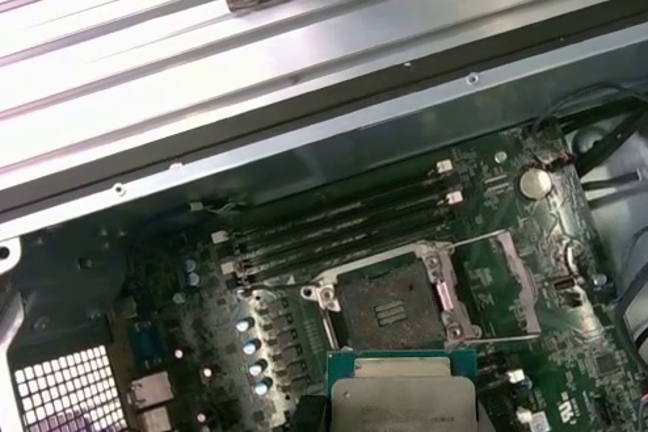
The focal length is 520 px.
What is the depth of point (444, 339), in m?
0.329
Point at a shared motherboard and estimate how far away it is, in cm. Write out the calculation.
Pixel: (457, 247)
Edges: (134, 399), (613, 289)
Apparent size = sqrt((613 - 134)**2 + (399 - 289)**2) = 491 px
Actual size ~ 30.2 cm
Depth = focal length * actual size / apparent size = 520 * 30.2 / 491 = 32.0 cm
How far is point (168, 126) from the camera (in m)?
0.371
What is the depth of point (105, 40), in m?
0.379
